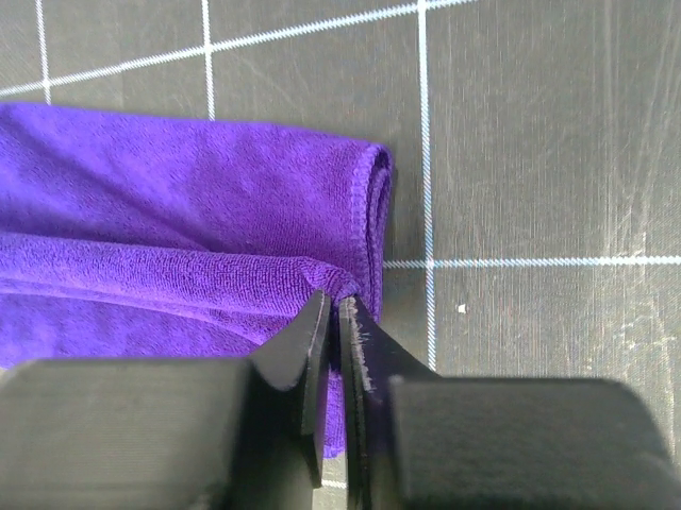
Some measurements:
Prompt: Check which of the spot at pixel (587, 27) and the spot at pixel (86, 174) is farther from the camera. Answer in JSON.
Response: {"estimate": "spot at pixel (86, 174)"}

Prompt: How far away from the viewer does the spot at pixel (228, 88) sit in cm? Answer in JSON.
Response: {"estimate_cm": 20}

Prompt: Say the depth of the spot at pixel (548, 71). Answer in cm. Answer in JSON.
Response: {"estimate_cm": 16}

